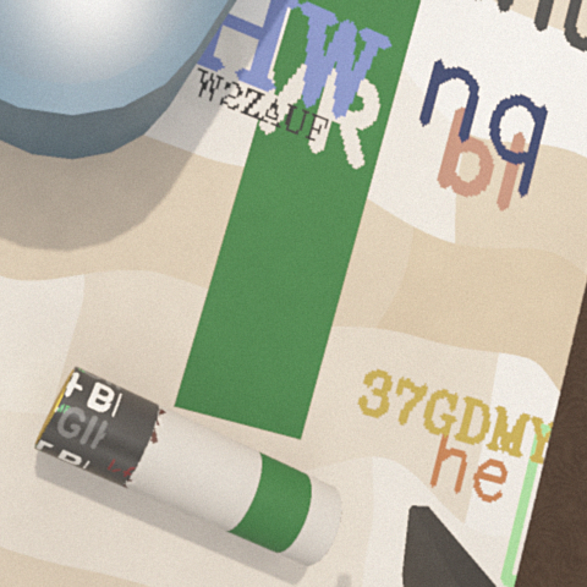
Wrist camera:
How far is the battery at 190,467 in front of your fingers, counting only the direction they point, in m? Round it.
0.01 m

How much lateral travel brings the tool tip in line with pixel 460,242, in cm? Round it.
Right 7 cm

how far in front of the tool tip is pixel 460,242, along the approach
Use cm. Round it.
6 cm

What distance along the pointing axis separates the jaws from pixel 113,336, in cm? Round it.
3 cm

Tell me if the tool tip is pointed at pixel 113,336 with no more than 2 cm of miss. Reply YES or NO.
NO

